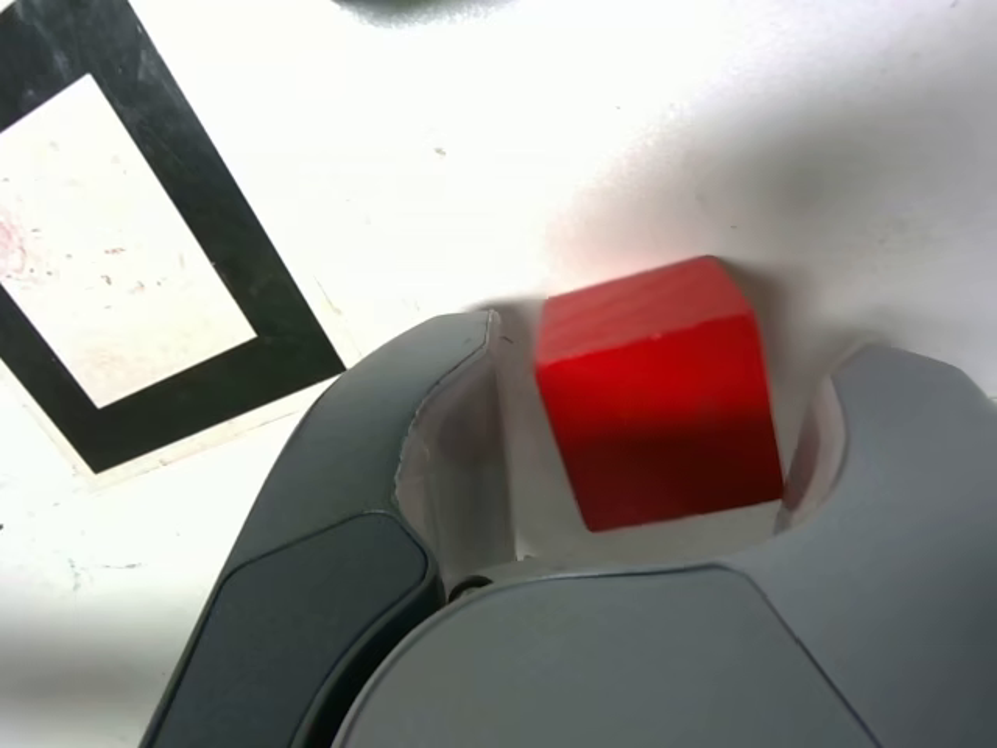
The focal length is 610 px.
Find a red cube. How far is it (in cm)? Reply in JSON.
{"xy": [651, 382], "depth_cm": 10.8}
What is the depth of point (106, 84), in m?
0.140
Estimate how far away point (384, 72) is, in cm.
13.1
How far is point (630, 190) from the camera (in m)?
0.135
